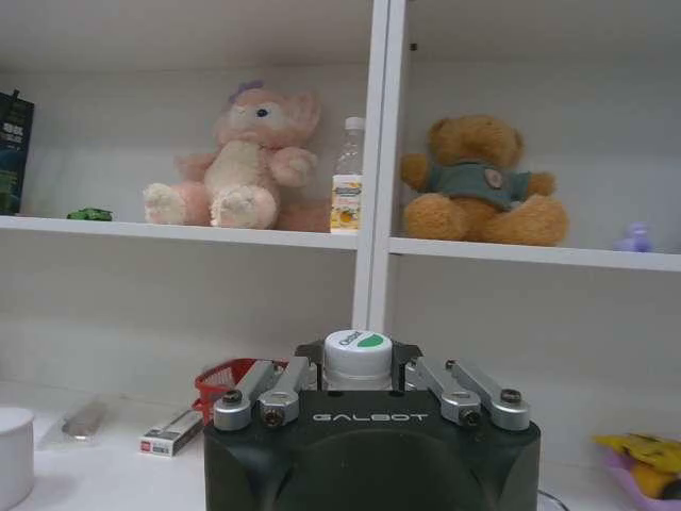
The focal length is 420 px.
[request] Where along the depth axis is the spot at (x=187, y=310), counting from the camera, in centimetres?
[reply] 81.8
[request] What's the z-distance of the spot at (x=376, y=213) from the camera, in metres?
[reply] 0.510
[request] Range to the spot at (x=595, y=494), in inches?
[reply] 23.5
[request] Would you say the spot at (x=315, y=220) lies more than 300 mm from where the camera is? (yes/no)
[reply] yes
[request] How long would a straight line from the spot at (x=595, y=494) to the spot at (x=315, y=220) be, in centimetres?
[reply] 58.3
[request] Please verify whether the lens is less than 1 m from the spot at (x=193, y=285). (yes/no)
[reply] yes
